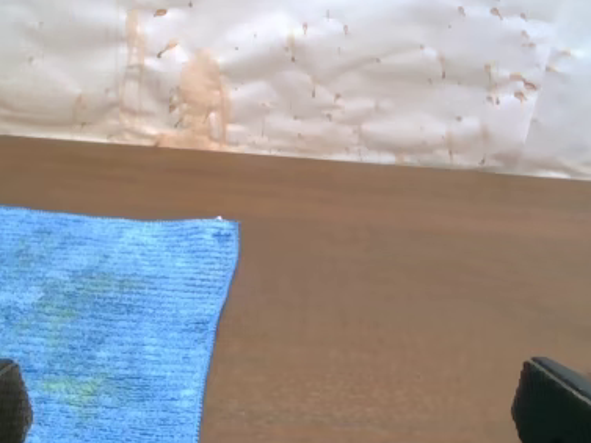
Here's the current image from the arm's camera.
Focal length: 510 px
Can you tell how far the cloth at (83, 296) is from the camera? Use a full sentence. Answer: The camera sees the cloth at (83, 296) at a depth of 0.374 metres.
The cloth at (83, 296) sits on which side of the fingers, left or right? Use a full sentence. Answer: Relative to the gripper, the cloth at (83, 296) is on the left.
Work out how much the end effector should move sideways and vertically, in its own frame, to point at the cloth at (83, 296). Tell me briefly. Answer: Go 0.145 metres left and 0.153 metres down.
